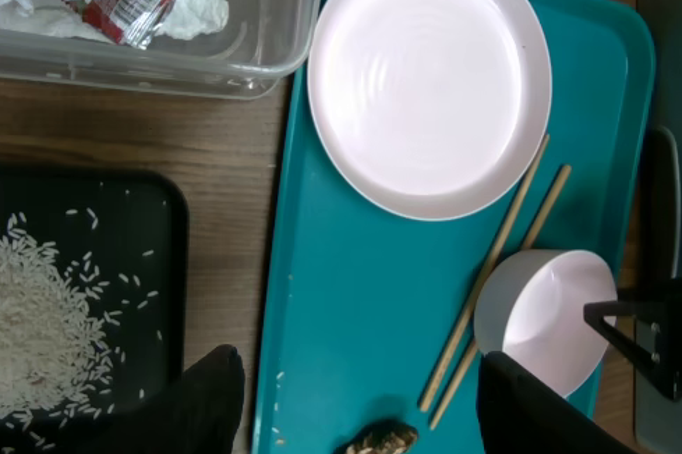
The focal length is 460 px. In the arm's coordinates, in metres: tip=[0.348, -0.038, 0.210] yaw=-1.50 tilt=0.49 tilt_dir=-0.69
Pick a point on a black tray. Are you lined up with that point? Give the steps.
Black tray: at (142, 215)
Going straight down, the gripper lands at: (248, 225)
Gap right in the picture ≈ -0.062 m
Gap up in the picture ≈ 0.009 m
Picture right, in the arm's axes = (cos(yaw), sin(yaw)) = (cos(-1.50), sin(-1.50)) = (0.071, -0.997)
Picture up, in the arm's axes = (-sin(yaw), cos(yaw)) = (0.997, 0.071)
Move = gap right · picture right + gap up · picture up = -0.062 · (0.071, -0.997) + 0.009 · (0.997, 0.071) = (0.005, 0.062) m
Target = tip + move = (0.348, -0.038) + (0.005, 0.062) = (0.353, 0.024) m
Length of the move = √(0.005² + 0.062²) = 0.062 m
Lined up (within 0.02 m)? 0.062 ≥ 0.02, so no
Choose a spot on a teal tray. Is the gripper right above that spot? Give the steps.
Teal tray: at (371, 275)
Going straight down, the gripper lands at: (248, 225)
Gap right in the picture ≈ 0.087 m
Gap up in the picture ≈ -0.039 m
Picture right, in the arm's axes = (cos(yaw), sin(yaw)) = (cos(-1.50), sin(-1.50)) = (0.071, -0.997)
Picture up, in the arm's axes = (-sin(yaw), cos(yaw)) = (0.997, 0.071)
Move = gap right · picture right + gap up · picture up = 0.087 · (0.071, -0.997) + (-0.039) · (0.997, 0.071) = (-0.033, -0.090) m
Target = tip + move = (0.348, -0.038) + (-0.033, -0.090) = (0.315, -0.128) m
Length of the move = √((-0.033)² + (-0.090)²) = 0.096 m
Lined up (within 0.02 m)? 0.096 ≥ 0.02, so no
